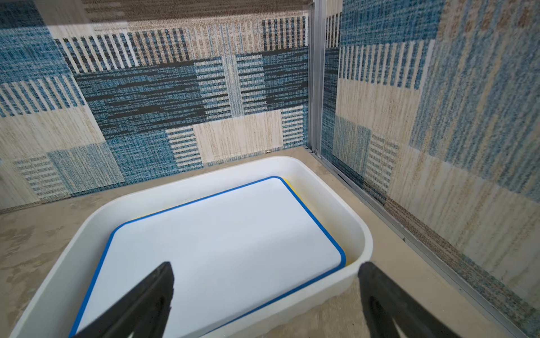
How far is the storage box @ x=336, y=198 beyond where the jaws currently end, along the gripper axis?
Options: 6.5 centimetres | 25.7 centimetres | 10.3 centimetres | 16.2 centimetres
16.2 centimetres
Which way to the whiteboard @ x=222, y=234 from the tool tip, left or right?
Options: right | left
left
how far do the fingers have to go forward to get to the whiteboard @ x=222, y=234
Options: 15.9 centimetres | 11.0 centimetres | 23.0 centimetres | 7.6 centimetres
15.9 centimetres
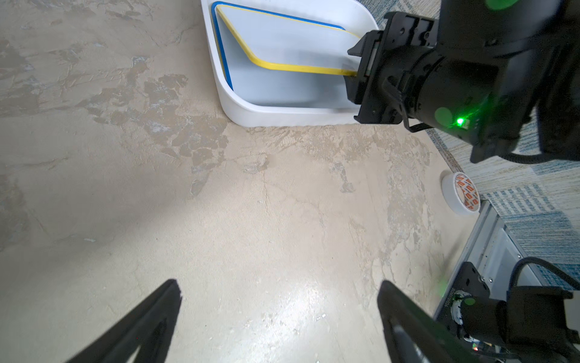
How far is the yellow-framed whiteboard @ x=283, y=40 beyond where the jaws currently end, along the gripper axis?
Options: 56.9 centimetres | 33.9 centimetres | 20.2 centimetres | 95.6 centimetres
33.9 centimetres
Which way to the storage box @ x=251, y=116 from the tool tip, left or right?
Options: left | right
left
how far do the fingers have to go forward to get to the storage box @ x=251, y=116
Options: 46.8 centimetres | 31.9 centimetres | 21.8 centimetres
21.8 centimetres
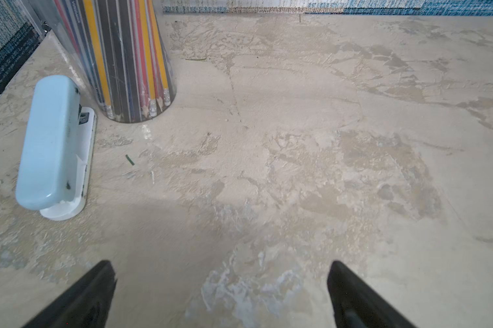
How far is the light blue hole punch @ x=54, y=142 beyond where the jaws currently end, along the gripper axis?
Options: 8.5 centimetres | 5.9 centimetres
8.5 centimetres
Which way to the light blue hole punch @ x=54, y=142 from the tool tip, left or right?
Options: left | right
left
